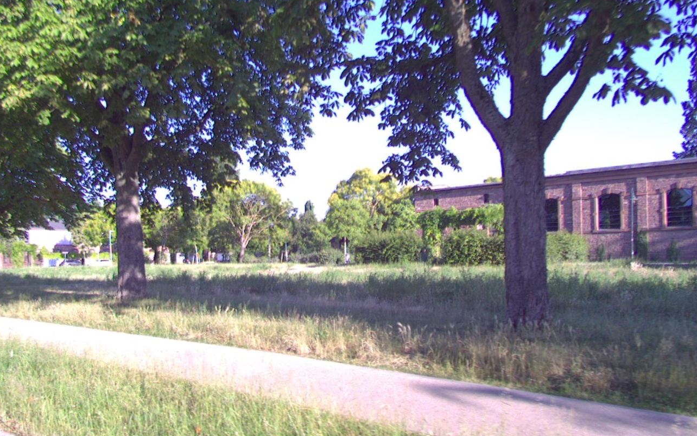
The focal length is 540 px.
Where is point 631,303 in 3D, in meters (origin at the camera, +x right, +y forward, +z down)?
(4.15, 8.46, 1.24)

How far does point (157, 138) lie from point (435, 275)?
25.9 feet

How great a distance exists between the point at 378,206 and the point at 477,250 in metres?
23.9

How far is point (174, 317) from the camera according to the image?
29.5 feet

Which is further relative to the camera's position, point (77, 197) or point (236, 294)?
point (77, 197)

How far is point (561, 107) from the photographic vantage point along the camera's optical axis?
7.54 meters

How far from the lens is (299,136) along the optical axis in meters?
16.0

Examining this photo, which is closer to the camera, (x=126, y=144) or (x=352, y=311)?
(x=352, y=311)

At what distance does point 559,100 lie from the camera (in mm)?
7440

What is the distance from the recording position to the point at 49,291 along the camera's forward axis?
46.8 feet

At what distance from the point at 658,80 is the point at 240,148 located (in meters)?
12.0

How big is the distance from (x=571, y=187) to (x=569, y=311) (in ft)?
129

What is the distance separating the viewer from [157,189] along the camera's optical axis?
17620 mm

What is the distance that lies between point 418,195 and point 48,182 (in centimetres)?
3731

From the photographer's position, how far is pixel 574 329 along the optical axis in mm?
6222

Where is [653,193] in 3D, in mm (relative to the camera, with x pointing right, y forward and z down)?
(21227, 40786, -1602)

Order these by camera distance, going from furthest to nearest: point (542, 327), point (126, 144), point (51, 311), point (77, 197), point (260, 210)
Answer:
point (260, 210), point (77, 197), point (126, 144), point (51, 311), point (542, 327)

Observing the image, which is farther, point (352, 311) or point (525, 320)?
point (352, 311)

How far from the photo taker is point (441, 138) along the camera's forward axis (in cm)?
1215

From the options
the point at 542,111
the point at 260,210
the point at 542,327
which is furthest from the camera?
the point at 260,210

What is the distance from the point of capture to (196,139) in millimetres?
15087

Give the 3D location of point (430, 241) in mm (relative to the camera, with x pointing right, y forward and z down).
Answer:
(5568, 38075, 1631)

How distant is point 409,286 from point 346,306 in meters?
4.29
